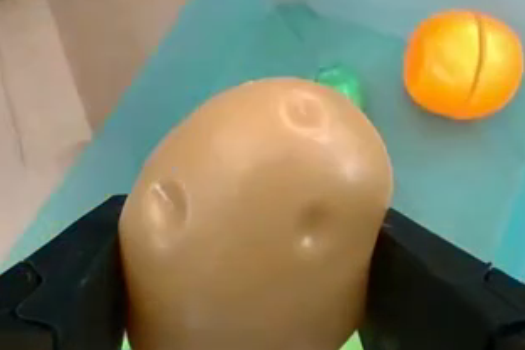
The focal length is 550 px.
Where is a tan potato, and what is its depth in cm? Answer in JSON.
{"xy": [258, 202], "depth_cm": 7.5}
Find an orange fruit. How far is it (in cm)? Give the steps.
Location: (463, 68)
Edge pixels: (463, 10), (463, 118)
Size in the image = 118 - 10 = 108 px
Real size ~ 5.2 cm
Depth = focal length * real size / size in the image = 550 * 5.2 / 108 = 26.5 cm
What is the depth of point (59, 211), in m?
0.250
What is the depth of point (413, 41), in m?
0.276
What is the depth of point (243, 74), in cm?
33.1
